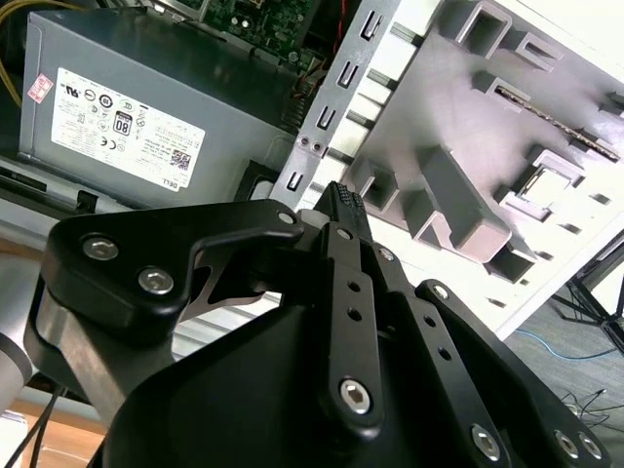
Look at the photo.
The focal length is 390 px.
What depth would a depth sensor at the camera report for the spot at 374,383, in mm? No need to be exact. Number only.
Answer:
68
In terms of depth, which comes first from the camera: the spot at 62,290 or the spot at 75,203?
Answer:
spot at 62,290
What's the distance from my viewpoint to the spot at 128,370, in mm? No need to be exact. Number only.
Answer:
67
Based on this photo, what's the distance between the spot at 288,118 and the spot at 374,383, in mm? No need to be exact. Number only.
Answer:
183
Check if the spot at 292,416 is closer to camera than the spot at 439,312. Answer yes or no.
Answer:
Yes
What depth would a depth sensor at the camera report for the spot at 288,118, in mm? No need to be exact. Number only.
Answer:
224
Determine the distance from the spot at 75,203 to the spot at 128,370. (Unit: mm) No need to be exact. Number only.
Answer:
192
